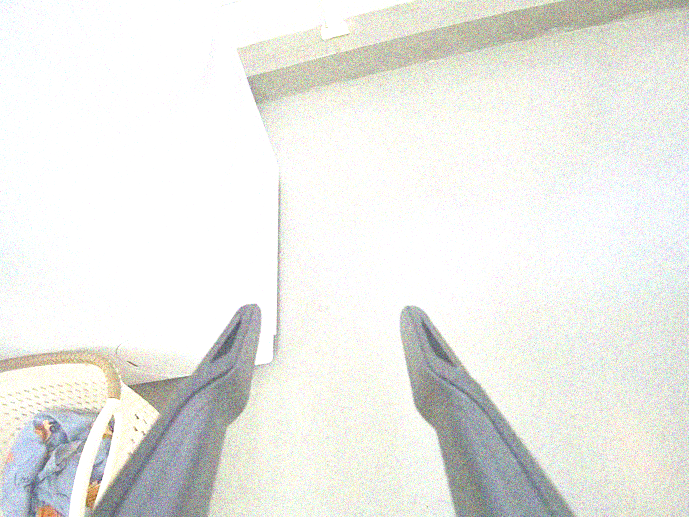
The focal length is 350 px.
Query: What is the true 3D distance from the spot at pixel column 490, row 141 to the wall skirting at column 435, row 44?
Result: 0.333 meters
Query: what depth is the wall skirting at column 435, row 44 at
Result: 0.812 meters
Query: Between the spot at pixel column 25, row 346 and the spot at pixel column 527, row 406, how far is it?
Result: 0.513 meters
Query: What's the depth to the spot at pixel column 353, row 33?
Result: 0.844 meters
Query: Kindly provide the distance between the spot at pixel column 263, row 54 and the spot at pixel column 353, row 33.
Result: 0.227 meters
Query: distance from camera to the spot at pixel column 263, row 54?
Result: 0.861 meters
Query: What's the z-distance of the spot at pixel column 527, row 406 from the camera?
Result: 0.362 meters
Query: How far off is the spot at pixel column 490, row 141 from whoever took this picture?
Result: 0.644 meters
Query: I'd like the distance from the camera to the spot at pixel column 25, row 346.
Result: 0.324 meters
